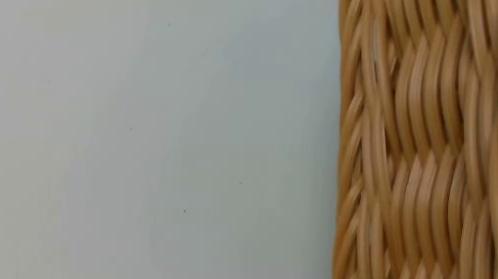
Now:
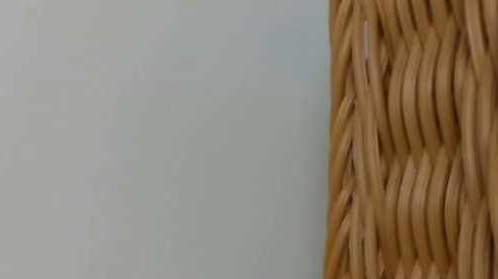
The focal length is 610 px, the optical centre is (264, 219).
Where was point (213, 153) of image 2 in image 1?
[211, 72]
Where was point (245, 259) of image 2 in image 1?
[240, 173]
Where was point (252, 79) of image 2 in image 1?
[250, 6]
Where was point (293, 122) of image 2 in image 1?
[288, 49]
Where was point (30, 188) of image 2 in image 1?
[42, 88]
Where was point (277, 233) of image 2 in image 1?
[272, 152]
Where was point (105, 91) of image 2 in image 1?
[112, 5]
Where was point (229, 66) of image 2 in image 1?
out of view
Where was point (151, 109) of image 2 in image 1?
[154, 25]
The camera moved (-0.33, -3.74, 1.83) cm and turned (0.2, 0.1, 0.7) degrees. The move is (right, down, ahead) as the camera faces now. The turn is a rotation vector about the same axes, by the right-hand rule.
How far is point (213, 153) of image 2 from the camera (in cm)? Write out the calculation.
Same point in image 1: (211, 72)
Lens distortion: small
Corrected for the turn = (211, 72) rotated by (-0.2, -0.1, -0.7) degrees = (208, 75)
Disparity in y = 75 − 153 = -78 px
Pixels from centre = 75 − 219 = -144 px
Depth = (focal length × move down − pixels from centre × move ahead) / disparity = (610 × (-3.74) − (-144) × 1.83) / (-78) = (-2281.4 − (-263.52)) / (-78) = -2017.88 / (-78) = 25.9 cm
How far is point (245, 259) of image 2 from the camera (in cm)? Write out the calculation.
Same point in image 1: (240, 173)
Lens distortion: small
Corrected for the turn = (240, 173) rotated by (-0.2, -0.1, -0.7) degrees = (238, 175)
Disparity in y = 175 − 259 = -84 px
Pixels from centre = 175 − 219 = -44 px
Depth = (focal length × move down − pixels from centre × move ahead) / disparity = (610 × (-3.74) − (-44) × 1.83) / (-84) = (-2281.4 − (-80.52)) / (-84) = -2200.88 / (-84) = 26.2 cm
